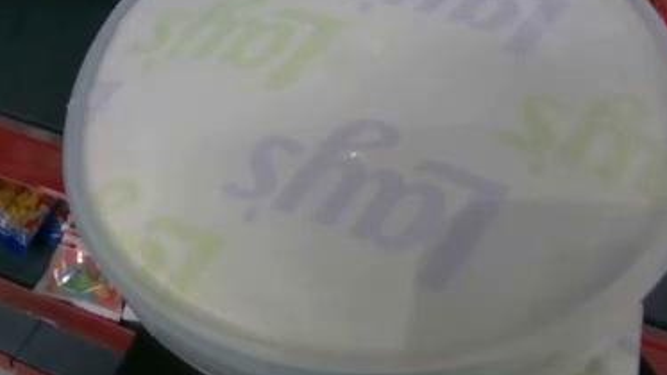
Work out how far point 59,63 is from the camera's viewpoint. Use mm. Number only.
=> 412
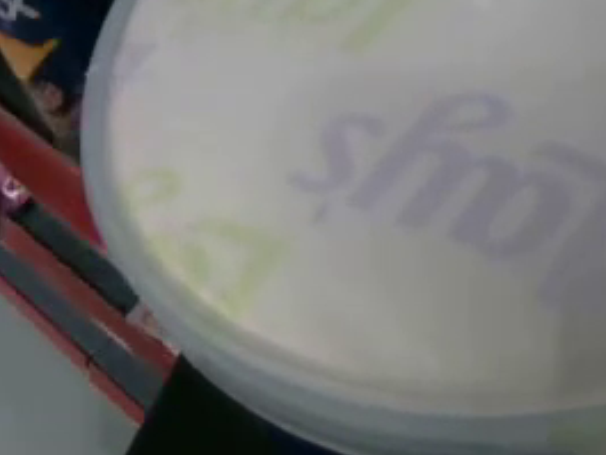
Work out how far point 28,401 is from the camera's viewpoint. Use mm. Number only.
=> 1335
